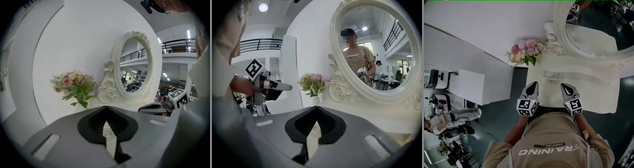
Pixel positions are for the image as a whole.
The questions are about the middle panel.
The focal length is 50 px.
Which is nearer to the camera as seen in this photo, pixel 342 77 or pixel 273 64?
pixel 342 77

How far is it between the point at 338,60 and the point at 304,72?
50.3 centimetres

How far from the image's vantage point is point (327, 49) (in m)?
0.328

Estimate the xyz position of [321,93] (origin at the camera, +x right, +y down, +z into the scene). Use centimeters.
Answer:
(3.6, 9.9, 41.9)

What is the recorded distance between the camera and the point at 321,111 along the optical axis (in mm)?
88

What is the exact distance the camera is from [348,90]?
0.799 ft

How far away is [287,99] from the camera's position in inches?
28.23

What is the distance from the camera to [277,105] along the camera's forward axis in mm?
609

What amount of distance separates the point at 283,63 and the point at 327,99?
2.602 feet

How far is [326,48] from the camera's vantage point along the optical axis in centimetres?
33.5

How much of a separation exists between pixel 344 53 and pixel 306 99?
28.18 inches

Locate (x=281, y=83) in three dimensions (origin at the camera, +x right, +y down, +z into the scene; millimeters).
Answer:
(-128, 5, 159)

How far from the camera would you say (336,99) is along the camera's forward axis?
0.302 m

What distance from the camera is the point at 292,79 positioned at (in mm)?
769

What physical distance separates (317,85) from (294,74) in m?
0.599

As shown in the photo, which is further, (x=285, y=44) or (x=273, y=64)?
(x=273, y=64)
